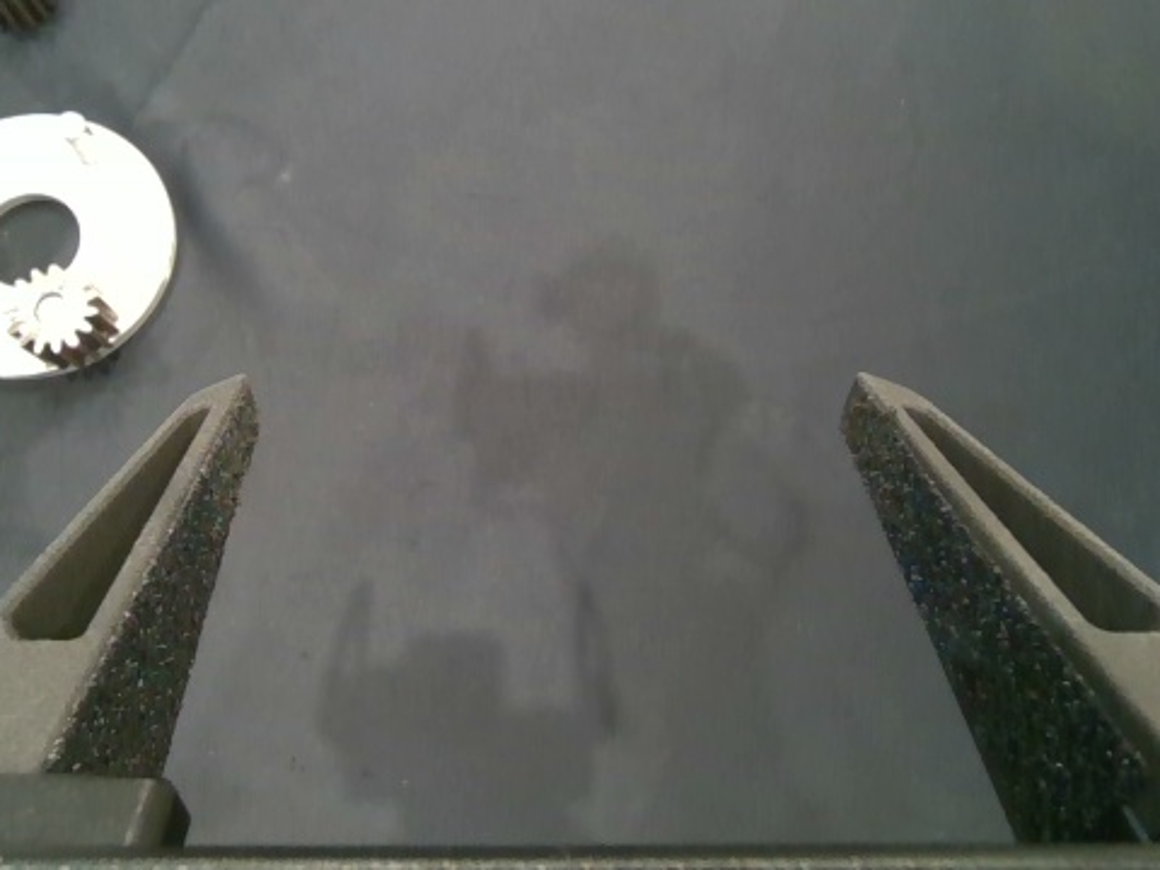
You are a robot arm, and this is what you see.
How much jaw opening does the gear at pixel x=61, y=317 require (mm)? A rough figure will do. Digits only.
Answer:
47
